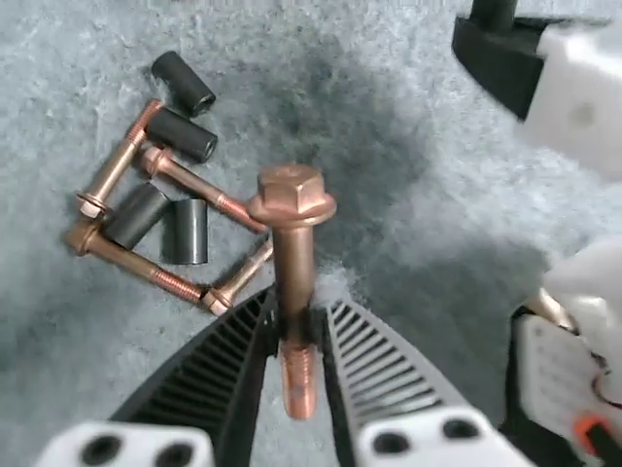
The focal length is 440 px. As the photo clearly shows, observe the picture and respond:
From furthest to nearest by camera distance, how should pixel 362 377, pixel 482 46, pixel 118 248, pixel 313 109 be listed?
pixel 313 109
pixel 118 248
pixel 482 46
pixel 362 377

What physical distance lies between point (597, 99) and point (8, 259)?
0.913 feet

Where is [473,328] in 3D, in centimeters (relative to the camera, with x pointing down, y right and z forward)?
(5.5, 9.3, 25.1)

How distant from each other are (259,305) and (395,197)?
0.508ft

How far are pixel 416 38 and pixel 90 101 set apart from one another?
0.642ft

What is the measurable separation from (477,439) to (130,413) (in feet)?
0.203

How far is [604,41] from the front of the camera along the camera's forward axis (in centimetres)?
13.5

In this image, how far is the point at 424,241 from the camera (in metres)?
0.254

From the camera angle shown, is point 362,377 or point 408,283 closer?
point 362,377

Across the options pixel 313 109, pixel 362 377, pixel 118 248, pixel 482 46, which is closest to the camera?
pixel 362 377

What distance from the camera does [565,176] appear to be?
0.872 ft

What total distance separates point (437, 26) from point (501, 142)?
0.081 meters

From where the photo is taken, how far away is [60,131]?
24.8 centimetres

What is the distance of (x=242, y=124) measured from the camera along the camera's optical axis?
0.256 metres

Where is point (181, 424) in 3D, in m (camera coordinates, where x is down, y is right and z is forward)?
(0.036, -0.025, 0.083)

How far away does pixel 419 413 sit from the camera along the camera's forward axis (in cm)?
7.9

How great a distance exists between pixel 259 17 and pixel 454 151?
141mm

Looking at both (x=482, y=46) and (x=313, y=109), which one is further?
(x=313, y=109)

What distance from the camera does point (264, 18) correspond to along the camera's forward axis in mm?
263

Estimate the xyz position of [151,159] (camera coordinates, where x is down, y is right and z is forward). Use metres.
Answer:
(-0.041, -0.088, 0.241)

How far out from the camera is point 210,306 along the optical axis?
9.32 inches

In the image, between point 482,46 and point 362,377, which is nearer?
point 362,377

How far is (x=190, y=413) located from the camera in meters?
0.085
